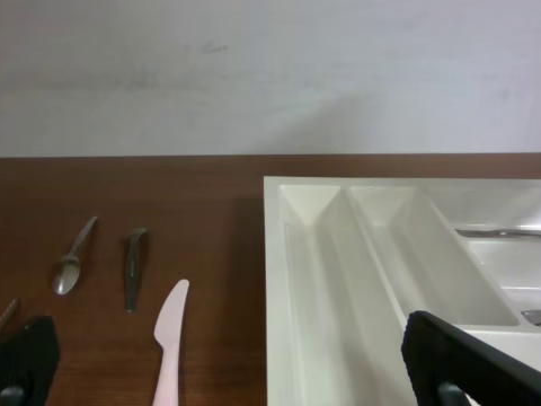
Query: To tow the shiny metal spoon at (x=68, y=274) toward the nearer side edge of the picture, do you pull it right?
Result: No.
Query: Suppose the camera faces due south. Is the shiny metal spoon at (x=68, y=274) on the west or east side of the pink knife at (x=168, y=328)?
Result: East.
